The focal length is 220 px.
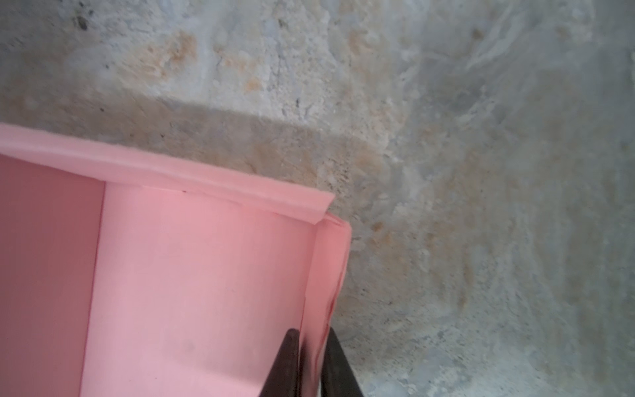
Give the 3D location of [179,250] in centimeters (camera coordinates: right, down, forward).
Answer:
(-5.9, 1.6, 10.4)

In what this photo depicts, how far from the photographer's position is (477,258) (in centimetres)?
10.9

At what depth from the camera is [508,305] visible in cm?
11.1

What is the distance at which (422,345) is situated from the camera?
111mm

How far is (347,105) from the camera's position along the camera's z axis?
10.4 centimetres

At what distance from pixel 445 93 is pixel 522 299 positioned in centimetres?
10.2

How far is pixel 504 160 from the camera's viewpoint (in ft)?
0.351

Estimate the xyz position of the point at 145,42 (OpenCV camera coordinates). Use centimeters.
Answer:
(-7.2, -7.2, 10.0)

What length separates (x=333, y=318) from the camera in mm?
110

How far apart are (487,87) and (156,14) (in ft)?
0.507

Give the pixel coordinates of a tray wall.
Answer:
(330, 268)

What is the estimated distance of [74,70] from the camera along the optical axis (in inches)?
3.95

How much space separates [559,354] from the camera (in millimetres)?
113

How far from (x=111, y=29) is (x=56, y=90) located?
0.036 meters

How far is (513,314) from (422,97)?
110 millimetres
